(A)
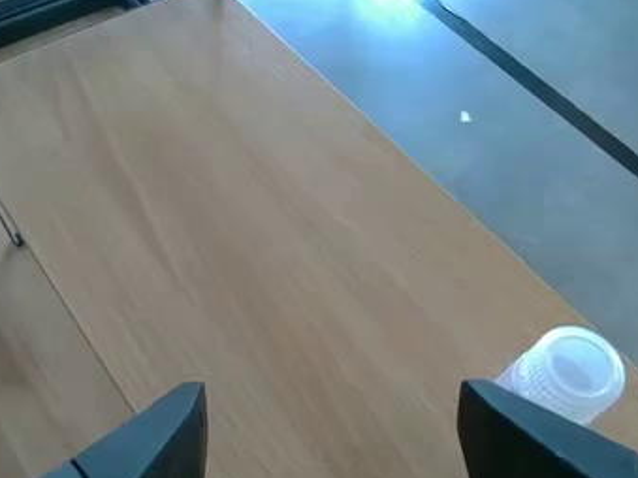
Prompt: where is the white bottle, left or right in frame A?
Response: Right

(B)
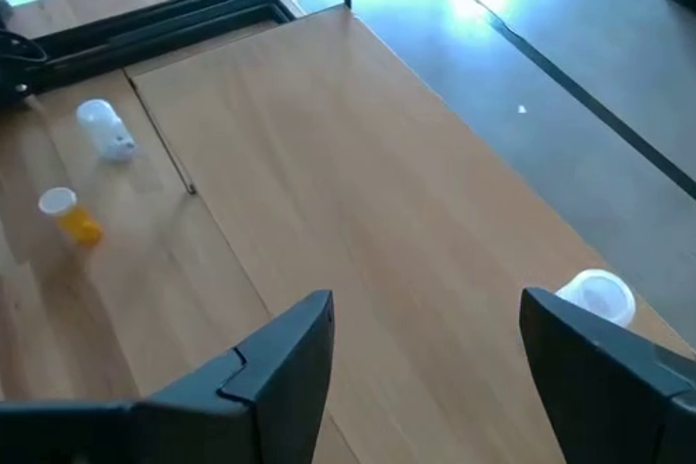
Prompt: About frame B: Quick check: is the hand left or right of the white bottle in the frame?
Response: Left

